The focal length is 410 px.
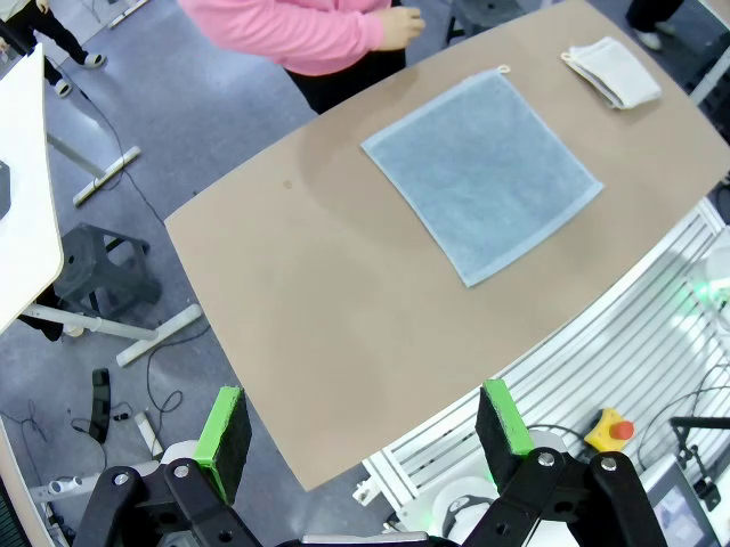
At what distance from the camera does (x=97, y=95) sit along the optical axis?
212.6cm

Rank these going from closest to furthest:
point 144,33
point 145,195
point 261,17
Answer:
point 261,17 < point 145,195 < point 144,33

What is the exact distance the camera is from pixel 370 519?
4.711ft

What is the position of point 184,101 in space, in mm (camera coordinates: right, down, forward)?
(-986, -984, 1980)

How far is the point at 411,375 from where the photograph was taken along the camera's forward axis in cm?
66.1

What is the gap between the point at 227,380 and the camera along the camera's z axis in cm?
161.6

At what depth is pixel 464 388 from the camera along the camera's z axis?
645mm

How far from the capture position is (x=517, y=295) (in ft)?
2.20

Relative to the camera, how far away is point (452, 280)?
2.264 ft

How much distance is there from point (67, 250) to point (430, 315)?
1500 millimetres

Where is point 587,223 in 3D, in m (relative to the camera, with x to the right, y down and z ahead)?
(0.413, -0.106, 0.684)

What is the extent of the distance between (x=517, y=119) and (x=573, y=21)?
405 millimetres

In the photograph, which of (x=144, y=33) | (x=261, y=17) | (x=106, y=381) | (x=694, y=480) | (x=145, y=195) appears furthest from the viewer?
(x=144, y=33)

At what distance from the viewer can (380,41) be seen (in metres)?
0.69

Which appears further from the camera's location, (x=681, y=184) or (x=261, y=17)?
(x=681, y=184)

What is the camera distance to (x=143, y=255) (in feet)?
5.78

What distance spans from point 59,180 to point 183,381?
5.091 ft

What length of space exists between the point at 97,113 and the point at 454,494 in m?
2.73

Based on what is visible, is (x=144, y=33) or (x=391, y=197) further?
(x=144, y=33)

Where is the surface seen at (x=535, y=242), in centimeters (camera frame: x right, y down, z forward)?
(30.2, -6.9, 68.6)

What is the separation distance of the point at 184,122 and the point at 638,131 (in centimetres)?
203.9

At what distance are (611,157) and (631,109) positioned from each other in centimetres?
16.2
